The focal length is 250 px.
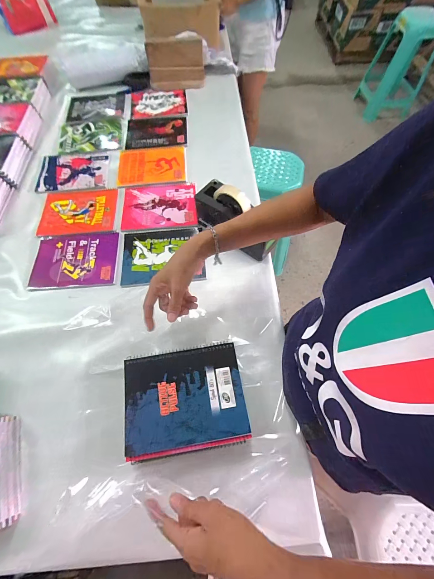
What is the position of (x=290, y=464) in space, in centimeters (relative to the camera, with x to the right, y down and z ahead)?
(12.0, 28.7, 41.5)

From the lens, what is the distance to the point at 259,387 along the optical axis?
1.564ft

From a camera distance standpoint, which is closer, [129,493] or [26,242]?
[129,493]

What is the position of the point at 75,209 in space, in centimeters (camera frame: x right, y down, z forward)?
(-36.7, -20.8, 65.7)

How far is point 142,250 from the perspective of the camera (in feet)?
1.991

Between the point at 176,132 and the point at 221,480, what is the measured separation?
904 millimetres

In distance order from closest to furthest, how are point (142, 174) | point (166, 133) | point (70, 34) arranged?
point (142, 174) → point (166, 133) → point (70, 34)

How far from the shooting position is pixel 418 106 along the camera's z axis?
1805 mm

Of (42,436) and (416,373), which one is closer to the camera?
(416,373)

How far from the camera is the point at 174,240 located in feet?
2.022

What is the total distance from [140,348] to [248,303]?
243 millimetres

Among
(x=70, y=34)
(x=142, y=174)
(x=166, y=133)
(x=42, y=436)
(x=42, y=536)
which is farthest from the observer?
(x=70, y=34)

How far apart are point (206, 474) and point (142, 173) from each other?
2.372 feet

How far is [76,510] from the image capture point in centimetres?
38.5

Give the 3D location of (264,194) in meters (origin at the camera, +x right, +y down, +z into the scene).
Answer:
(0.194, -0.389, 1.037)

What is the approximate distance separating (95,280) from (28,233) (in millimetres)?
235

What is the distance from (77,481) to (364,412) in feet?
1.451

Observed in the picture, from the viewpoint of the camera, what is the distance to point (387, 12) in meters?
1.714

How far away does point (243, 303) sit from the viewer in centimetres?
55.9

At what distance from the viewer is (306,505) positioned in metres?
0.397

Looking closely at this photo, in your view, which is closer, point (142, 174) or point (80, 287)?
point (80, 287)

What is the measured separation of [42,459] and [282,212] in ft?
1.851

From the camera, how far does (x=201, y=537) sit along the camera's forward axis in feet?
0.880
